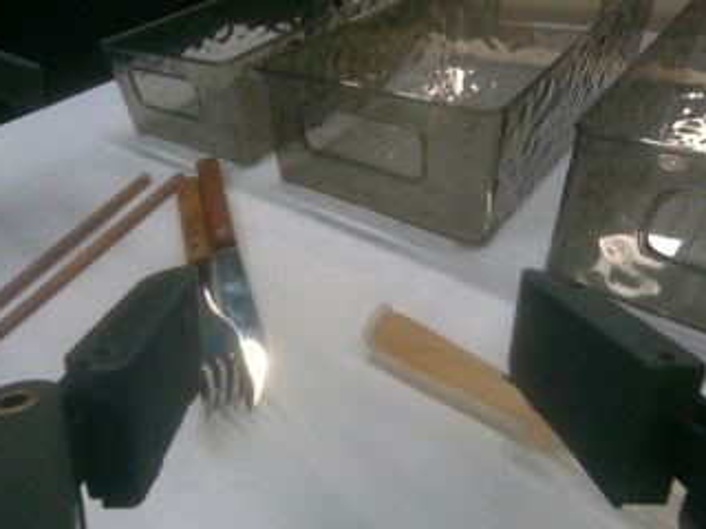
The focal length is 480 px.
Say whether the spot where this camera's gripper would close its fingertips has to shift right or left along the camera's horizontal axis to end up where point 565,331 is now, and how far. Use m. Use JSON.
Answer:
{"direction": "right", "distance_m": 0.036}

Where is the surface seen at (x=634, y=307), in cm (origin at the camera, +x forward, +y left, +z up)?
(21.8, -12.1, -1.9)

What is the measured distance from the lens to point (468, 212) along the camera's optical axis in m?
0.246

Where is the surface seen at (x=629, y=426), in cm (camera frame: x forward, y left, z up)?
(7.0, -3.8, -2.3)

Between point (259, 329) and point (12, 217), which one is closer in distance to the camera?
point (259, 329)

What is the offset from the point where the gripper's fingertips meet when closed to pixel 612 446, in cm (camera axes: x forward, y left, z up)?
(-3.9, -3.9, -2.0)

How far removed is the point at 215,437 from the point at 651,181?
0.190 meters

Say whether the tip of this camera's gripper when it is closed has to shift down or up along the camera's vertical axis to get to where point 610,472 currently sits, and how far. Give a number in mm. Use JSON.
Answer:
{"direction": "down", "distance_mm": 25}

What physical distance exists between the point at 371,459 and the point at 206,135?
26.8cm

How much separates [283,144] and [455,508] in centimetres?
22.6

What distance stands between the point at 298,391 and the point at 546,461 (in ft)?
0.312

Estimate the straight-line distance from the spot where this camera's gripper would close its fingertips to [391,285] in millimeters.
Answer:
133

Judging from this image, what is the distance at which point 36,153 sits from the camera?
15.59 inches

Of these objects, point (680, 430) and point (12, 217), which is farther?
point (12, 217)

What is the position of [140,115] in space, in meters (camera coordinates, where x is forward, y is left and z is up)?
(0.392, 0.181, 0.127)

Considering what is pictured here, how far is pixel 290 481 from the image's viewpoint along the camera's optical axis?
6.76 inches

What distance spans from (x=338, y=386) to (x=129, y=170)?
0.859ft

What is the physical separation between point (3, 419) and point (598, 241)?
8.42 inches

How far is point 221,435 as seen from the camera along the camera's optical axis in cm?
18.6

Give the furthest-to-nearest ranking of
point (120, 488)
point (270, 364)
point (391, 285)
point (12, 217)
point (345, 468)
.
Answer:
point (12, 217)
point (391, 285)
point (270, 364)
point (345, 468)
point (120, 488)

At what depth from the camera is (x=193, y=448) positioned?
7.17 inches

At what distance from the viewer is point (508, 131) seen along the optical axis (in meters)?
0.223

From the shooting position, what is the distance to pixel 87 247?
0.282 meters

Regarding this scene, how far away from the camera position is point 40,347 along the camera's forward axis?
22.7cm

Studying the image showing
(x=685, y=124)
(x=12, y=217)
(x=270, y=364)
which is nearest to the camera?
(x=270, y=364)

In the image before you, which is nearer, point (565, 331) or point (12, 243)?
point (565, 331)

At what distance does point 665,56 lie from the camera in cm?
28.0
